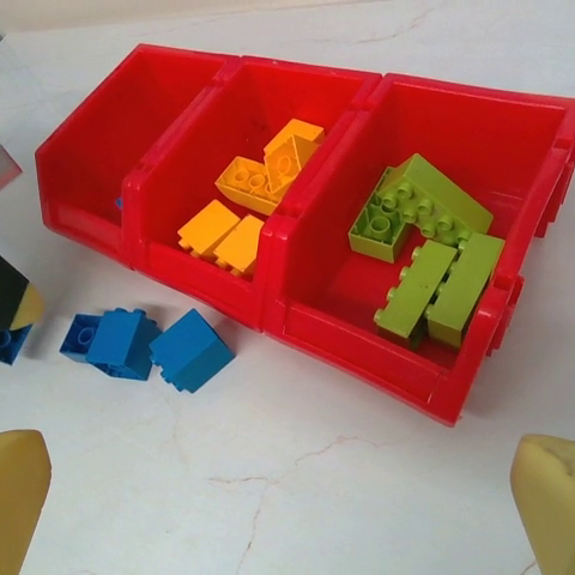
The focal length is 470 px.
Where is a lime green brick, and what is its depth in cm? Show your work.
Location: (427, 198)
Edges: (417, 226), (452, 182)
Size in pixels = √((452 - 417)² + (226 - 182)²) = 56 px
Real size ≈ 3.3 cm
Depth = focal length · real size / size in pixels = 470 · 3.3 / 56 = 27.7 cm
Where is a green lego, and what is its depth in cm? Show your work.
Location: (448, 316)
Edges: (438, 339), (484, 235)
Size in pixels = √((484 - 438)² + (339 - 235)²) = 114 px
Real size ≈ 6.6 cm
Depth = focal length · real size / size in pixels = 470 · 6.6 / 114 = 27.2 cm
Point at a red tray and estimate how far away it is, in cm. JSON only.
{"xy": [182, 134], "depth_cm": 33.1}
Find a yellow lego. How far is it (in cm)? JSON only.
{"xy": [203, 232], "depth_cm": 33.7}
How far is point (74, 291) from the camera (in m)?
0.397
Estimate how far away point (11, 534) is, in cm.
8.3
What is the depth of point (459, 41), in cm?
41.8
